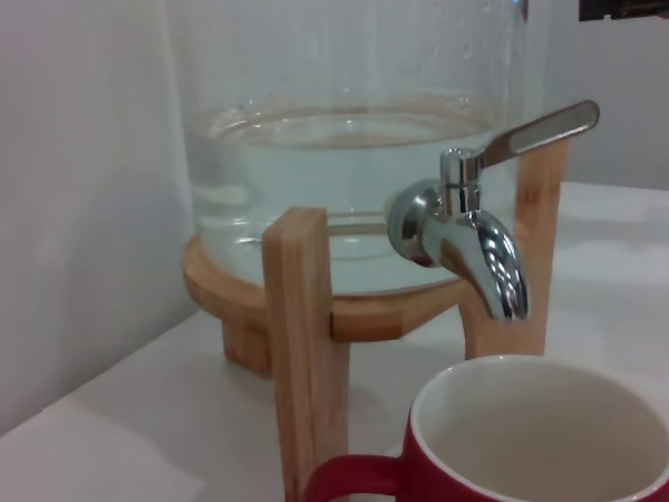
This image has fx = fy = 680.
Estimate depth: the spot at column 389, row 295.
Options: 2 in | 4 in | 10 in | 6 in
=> 10 in
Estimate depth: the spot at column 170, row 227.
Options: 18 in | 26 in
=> 18 in
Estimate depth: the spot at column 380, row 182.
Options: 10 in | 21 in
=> 10 in
